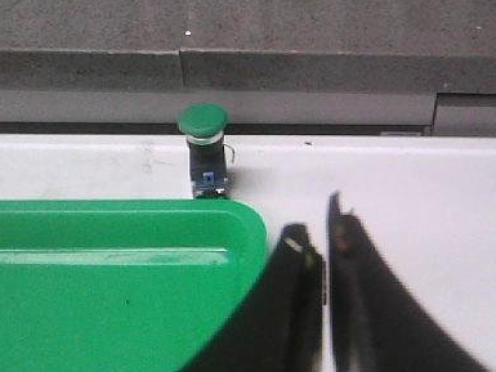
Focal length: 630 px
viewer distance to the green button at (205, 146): 49 cm
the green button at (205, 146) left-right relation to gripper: left
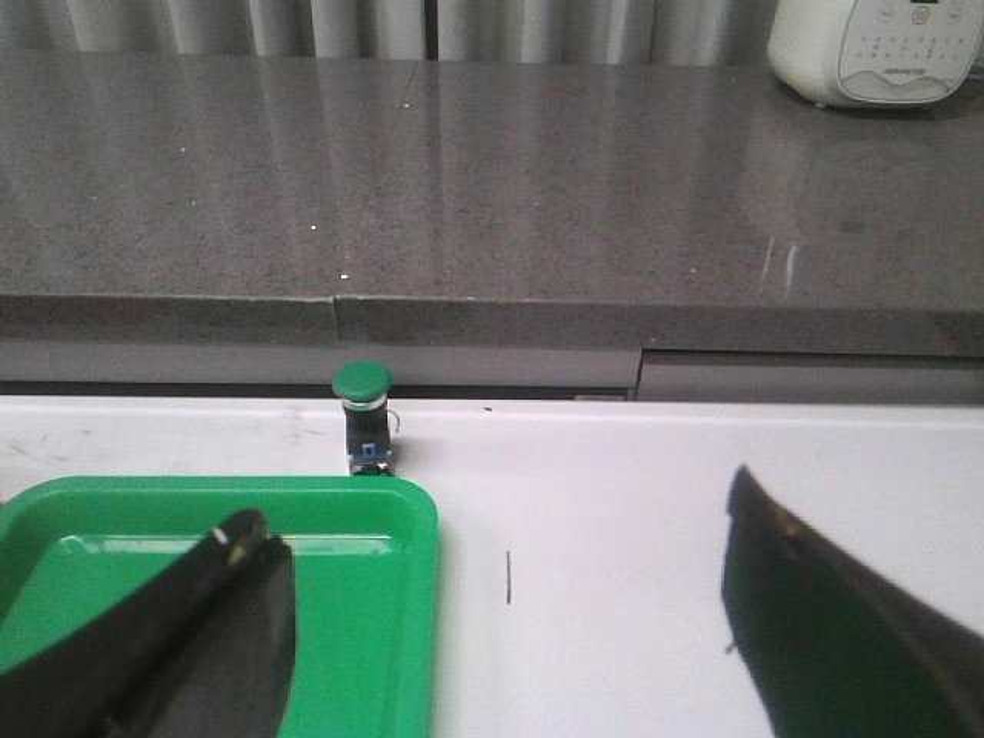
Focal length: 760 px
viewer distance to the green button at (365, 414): 49 cm
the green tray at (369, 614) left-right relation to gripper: left
